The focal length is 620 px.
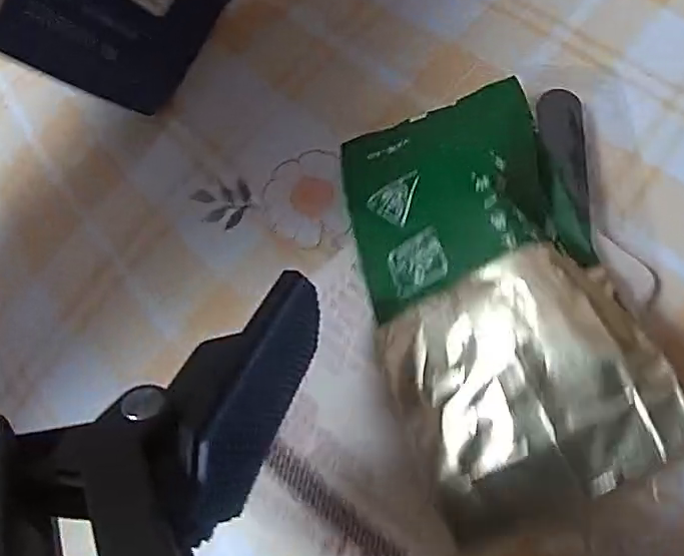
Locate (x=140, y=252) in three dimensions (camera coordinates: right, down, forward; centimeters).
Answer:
(-6.4, -0.5, 19.0)

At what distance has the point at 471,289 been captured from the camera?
131mm

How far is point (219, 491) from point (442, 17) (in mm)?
165

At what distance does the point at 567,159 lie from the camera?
0.15m

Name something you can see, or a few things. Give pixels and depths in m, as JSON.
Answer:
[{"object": "white receipt", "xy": [337, 511], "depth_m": 0.137}]

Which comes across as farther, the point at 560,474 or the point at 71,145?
the point at 71,145

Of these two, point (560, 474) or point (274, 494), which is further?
point (274, 494)

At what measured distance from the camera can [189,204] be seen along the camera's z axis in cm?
19.0

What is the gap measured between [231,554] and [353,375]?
0.214 feet

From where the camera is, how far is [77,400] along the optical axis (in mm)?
181

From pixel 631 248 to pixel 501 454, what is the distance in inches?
2.71

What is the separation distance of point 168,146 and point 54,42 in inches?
2.12

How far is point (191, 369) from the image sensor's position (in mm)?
94

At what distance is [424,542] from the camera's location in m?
0.13

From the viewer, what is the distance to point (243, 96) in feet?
0.65

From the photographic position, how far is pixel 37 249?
20.2 centimetres

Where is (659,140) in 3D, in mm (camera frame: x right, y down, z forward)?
(91, -38, 157)

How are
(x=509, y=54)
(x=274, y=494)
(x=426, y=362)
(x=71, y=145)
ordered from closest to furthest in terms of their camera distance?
(x=426, y=362) < (x=274, y=494) < (x=509, y=54) < (x=71, y=145)
